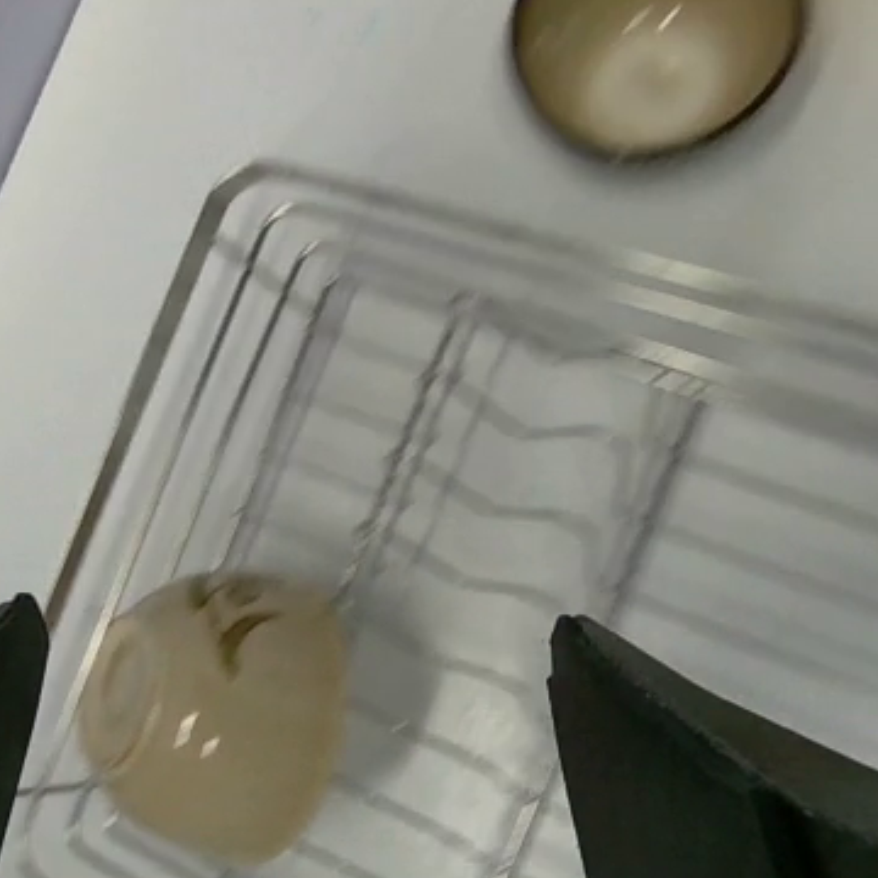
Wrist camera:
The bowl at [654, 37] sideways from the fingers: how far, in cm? 14.3cm right
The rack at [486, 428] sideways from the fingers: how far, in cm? 7.2cm right
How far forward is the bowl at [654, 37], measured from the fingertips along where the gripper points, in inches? ~13.7in
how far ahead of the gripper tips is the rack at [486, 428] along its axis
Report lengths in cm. ~22.6cm
